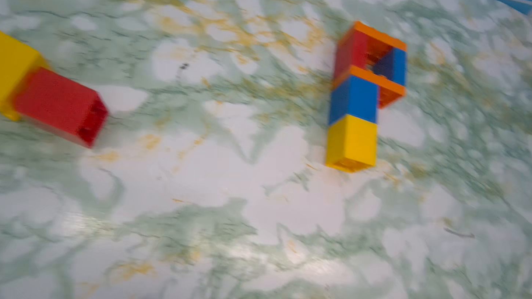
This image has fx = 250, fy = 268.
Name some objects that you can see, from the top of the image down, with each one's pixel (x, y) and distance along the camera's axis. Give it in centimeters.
1. red toy block: [352, 50]; 23.9 cm
2. blue toy block: [392, 66]; 24.9 cm
3. blue toy block: [356, 96]; 22.8 cm
4. red toy block: [60, 106]; 16.2 cm
5. yellow toy block: [352, 143]; 21.9 cm

